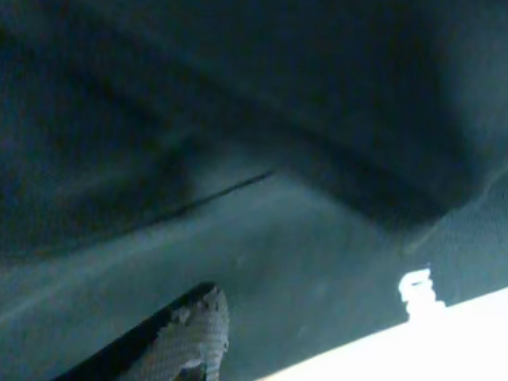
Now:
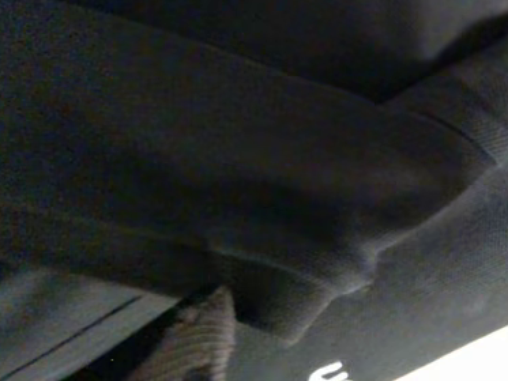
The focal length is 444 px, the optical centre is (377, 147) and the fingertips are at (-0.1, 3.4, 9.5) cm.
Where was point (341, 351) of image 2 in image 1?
[433, 262]
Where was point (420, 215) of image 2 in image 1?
out of view
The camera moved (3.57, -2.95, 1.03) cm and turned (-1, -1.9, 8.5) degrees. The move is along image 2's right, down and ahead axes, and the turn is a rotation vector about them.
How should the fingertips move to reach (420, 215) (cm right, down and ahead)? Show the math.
Match in image 1: out of view, so can't triangulate
Depth ≈ 11.7 cm
Right of the camera = (x − centre x) × depth / focal length = (420 − 377) × 11.7 / 444 = 1.1 cm
Down from the camera = (y − centre y) × depth / focal length = (215 − 147) × 11.7 / 444 = 1.8 cm
Offset = (right, down, depth) − fingertips = (1.1, 1.8, 11.7) − (-0.1, 3.4, 9.5) = (1.2, -1.6, 2.2) cm
Between the fingers? no
